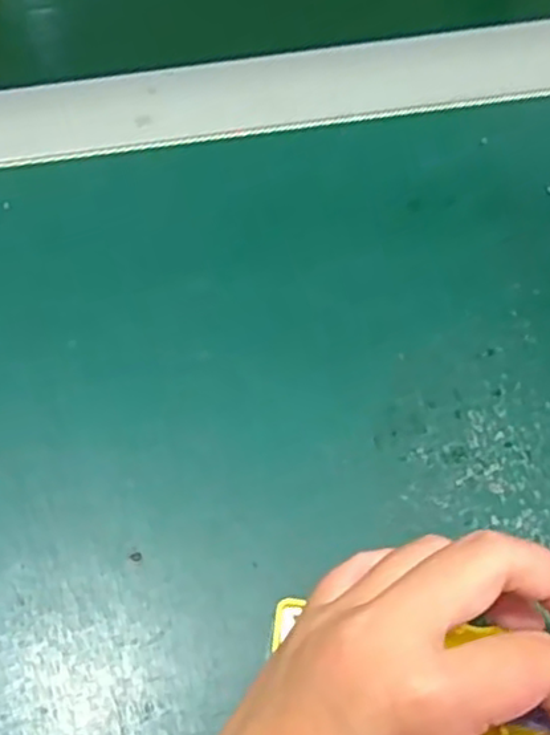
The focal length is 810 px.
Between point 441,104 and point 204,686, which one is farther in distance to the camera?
point 441,104

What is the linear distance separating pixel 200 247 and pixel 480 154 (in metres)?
0.13

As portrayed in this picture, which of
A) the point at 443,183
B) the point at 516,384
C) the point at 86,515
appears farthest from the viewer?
the point at 443,183

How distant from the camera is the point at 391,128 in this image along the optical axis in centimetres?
38.1

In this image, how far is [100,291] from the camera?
1.099 ft

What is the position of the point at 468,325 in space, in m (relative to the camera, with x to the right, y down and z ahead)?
(0.077, -0.015, 0.338)

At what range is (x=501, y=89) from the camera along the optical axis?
1.296ft

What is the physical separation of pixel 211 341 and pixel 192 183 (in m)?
0.07

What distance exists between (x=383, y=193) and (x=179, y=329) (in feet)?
0.35

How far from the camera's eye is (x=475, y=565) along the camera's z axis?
0.22 meters

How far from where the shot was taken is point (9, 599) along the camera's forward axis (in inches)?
11.07

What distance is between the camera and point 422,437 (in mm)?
316

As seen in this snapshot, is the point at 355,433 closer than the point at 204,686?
No

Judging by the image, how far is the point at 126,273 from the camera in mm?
337

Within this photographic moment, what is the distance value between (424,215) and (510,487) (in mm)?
124

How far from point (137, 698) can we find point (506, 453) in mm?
165

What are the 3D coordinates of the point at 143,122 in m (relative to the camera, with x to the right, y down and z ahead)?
(-0.058, -0.105, 0.375)

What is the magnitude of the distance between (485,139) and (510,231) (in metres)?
0.05

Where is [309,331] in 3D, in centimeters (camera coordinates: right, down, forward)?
(1.3, -1.3, 33.6)

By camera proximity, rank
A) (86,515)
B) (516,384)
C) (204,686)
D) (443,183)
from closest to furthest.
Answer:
(204,686), (86,515), (516,384), (443,183)

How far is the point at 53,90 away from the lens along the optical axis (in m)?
0.39

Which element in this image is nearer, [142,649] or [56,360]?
[142,649]

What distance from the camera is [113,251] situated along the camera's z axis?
13.46 inches
